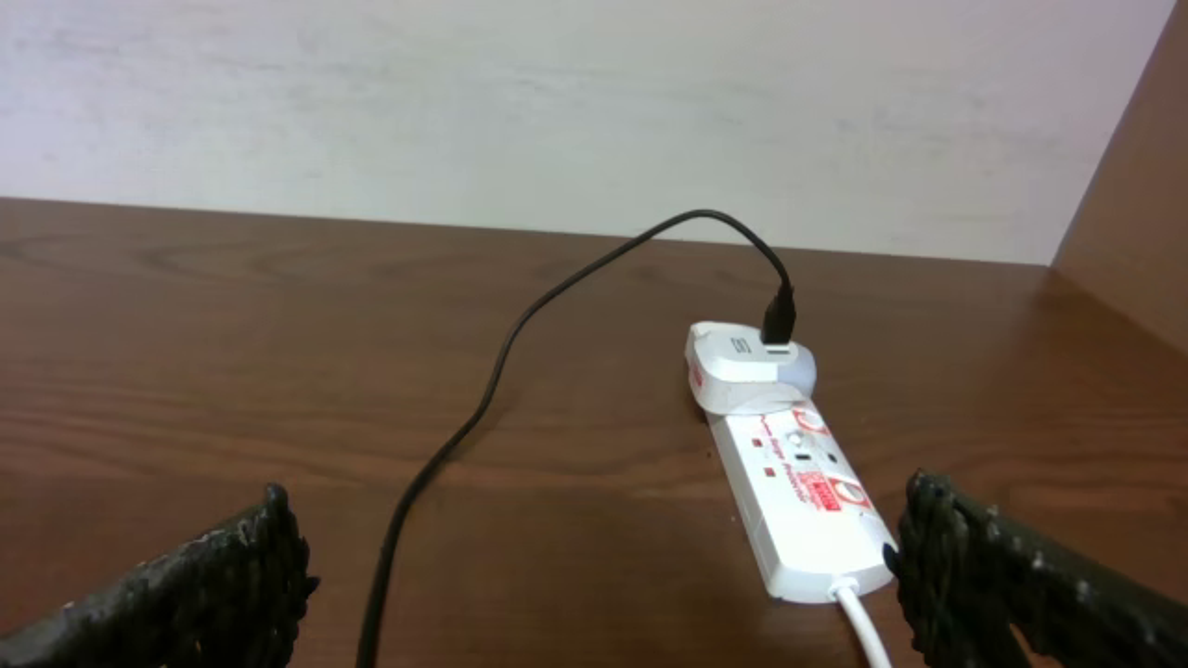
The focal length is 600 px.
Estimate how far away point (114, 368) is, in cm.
37.5
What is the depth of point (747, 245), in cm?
63.3
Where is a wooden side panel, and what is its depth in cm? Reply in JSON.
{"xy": [1133, 186], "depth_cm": 56.1}
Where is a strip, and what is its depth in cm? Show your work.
Position in the image: (800, 500)
Edges: (739, 515), (852, 471)
Apparent size = √((852 − 739)² + (515 − 471)²) = 121 px
Physical size ≈ 6.3 cm
Depth = focal length × physical size ÷ apparent size = 600 × 6.3 ÷ 121 = 31.2 cm
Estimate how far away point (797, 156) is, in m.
0.59
